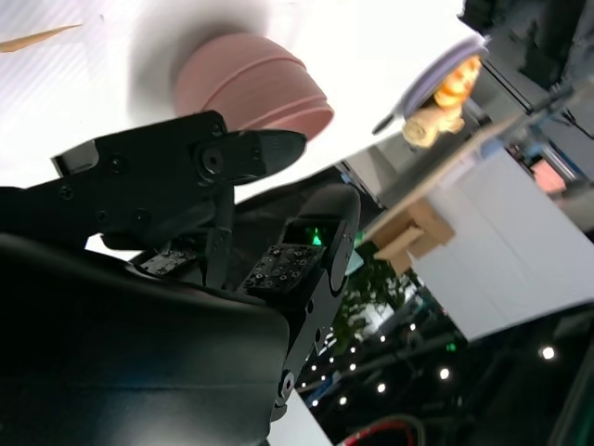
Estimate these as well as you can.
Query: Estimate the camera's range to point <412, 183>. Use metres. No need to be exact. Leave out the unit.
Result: 2.18
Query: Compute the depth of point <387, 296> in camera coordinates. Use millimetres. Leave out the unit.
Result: 4228
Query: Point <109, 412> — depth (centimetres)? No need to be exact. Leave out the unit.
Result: 6
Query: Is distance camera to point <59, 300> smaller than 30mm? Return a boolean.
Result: False
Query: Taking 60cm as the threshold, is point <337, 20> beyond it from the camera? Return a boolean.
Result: False
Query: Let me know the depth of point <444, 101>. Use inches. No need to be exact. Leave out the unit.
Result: 28
